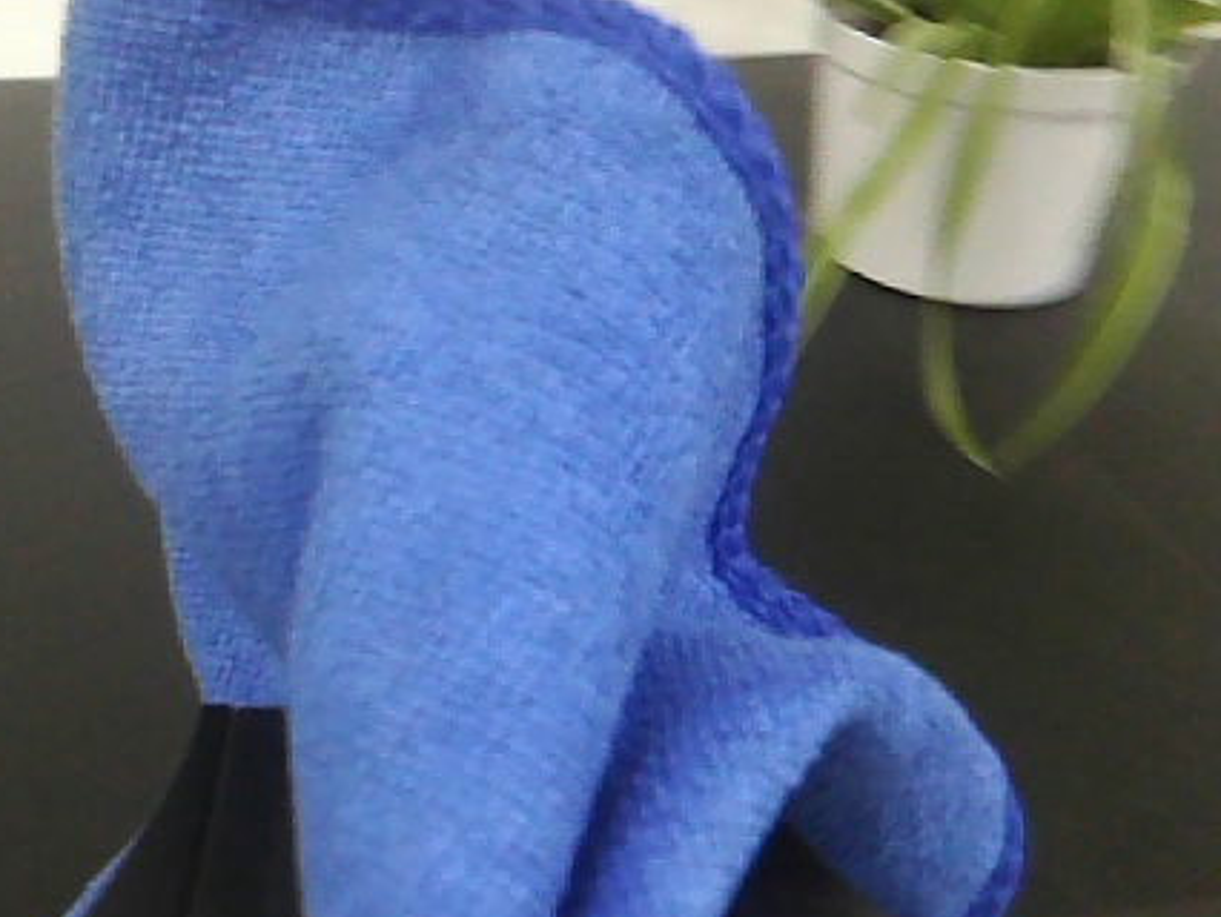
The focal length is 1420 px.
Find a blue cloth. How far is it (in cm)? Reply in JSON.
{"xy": [431, 265], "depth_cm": 9.8}
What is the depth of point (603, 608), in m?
0.09
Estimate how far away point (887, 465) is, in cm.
61.5
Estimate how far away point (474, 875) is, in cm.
8.1
